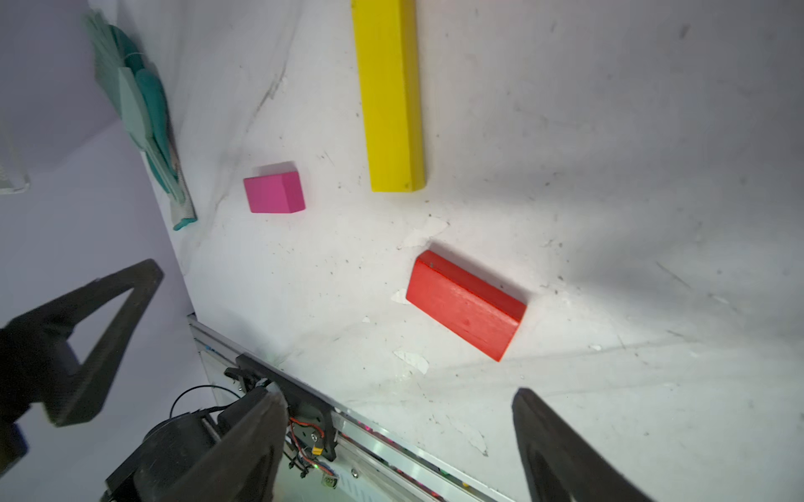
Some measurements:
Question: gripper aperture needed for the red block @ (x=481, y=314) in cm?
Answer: 3.1 cm

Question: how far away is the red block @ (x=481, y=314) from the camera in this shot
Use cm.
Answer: 14.3 cm

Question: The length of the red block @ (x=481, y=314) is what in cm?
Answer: 5.9 cm

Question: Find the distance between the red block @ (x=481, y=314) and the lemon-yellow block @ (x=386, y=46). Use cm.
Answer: 12.9 cm

